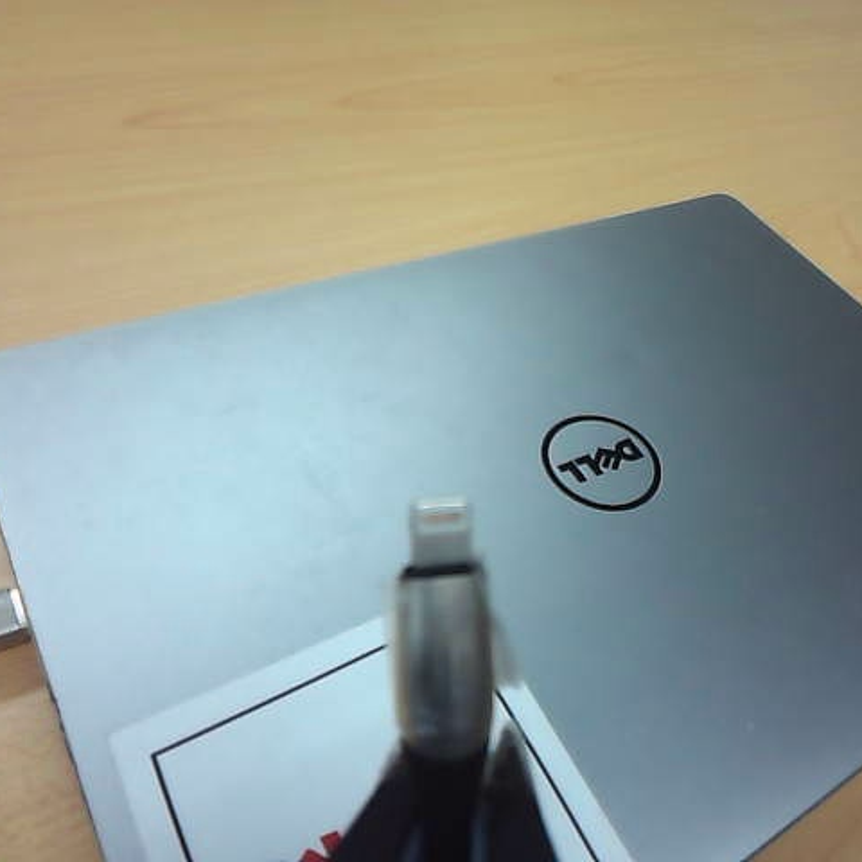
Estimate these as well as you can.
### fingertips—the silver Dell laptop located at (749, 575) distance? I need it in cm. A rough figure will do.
17

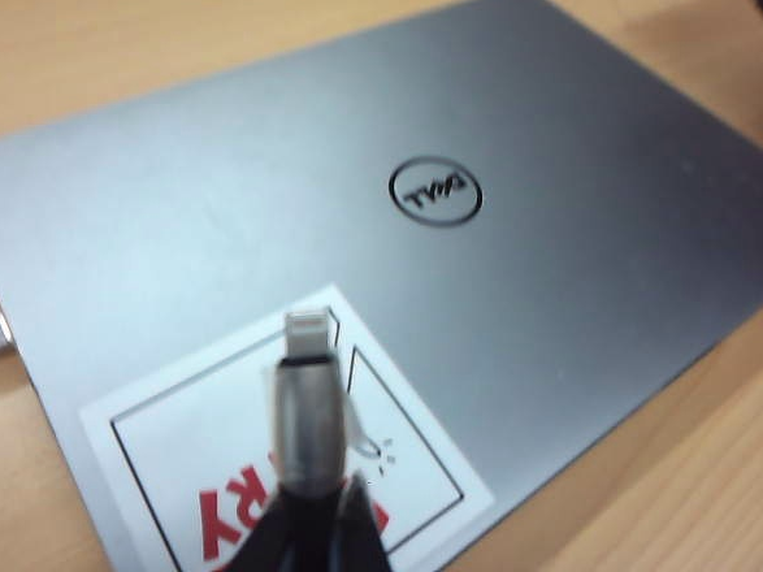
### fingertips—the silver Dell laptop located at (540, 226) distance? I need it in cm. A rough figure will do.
18

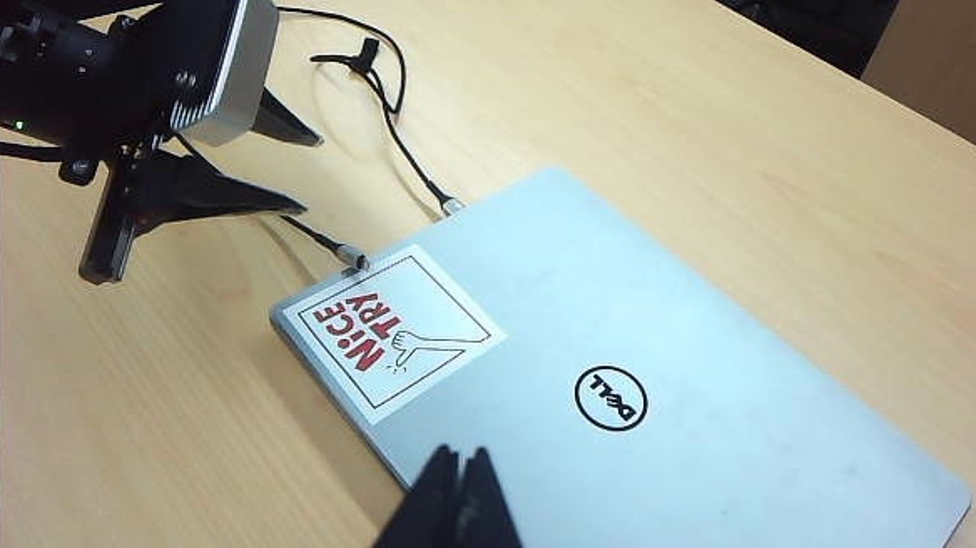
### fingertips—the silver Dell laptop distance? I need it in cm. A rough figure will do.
33

